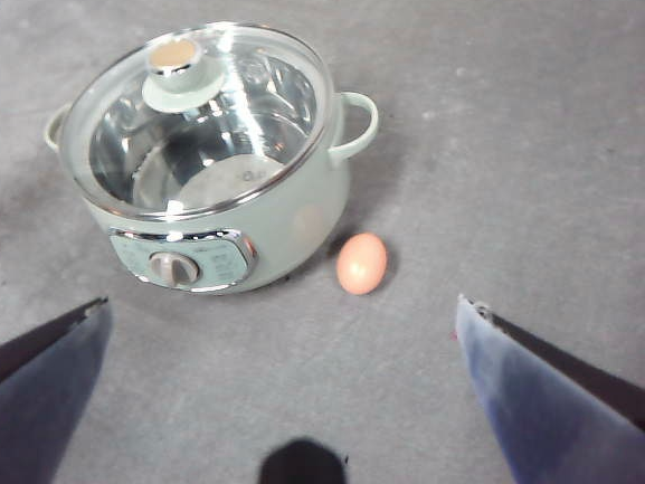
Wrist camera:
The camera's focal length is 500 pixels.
Seen from behind a backlit sign showing this photo, does the egg at <362, 255> appear to the left or right of the lid?
Left.
The lid is not as close as the egg at <362, 255> to which side edge of the photo, right or left?
Right.
Suppose the pot at <204, 151> gets bumped rightward in the photo. Does that move it toward the centre?
Yes.
For a narrow frame that holds only half the photo, left or right, which half should go in so the knob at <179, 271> is included?
Left.
Could the gripper sweep through the whole right half of the photo and hit the knob?
No.
